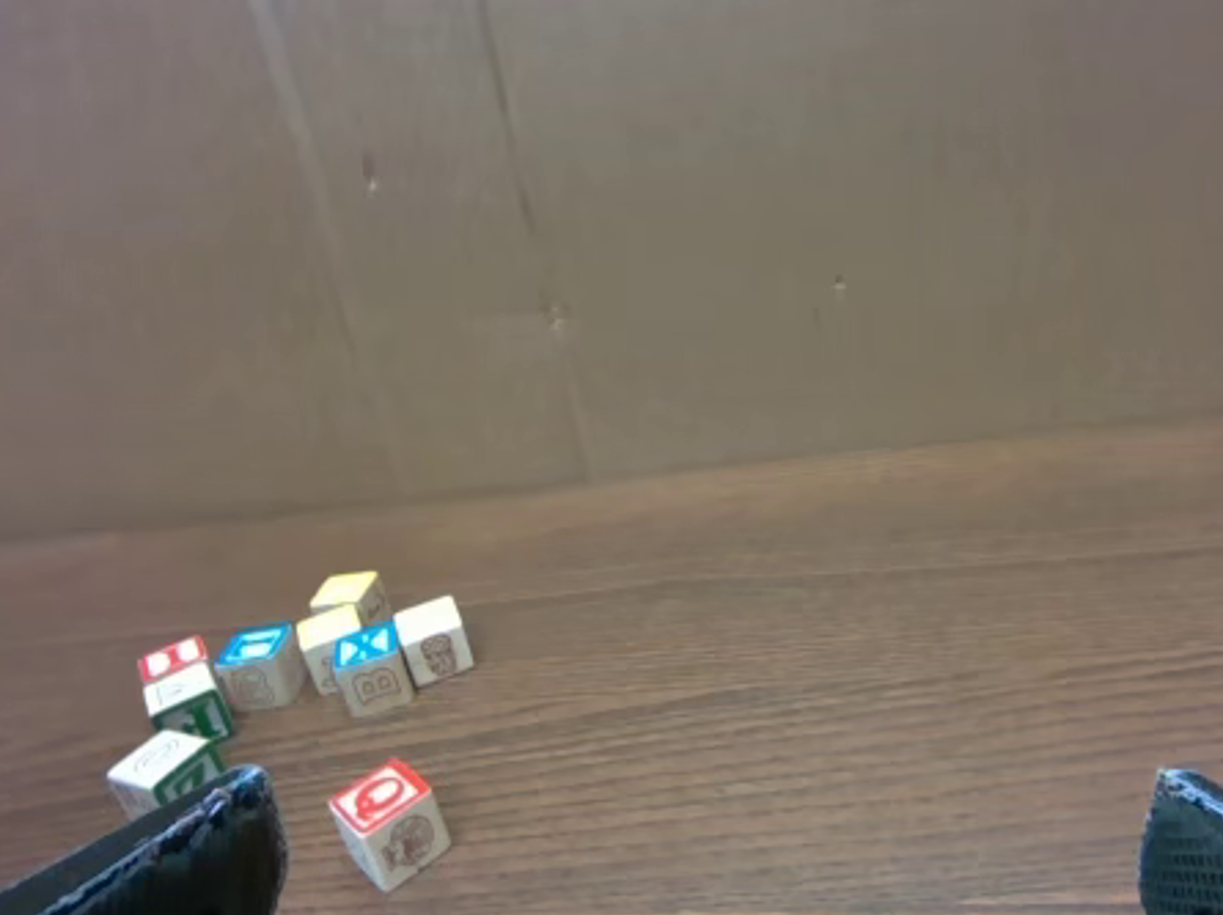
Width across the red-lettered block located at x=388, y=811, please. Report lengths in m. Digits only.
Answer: 0.035
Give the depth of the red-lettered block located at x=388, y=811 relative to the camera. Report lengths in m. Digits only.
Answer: 0.332
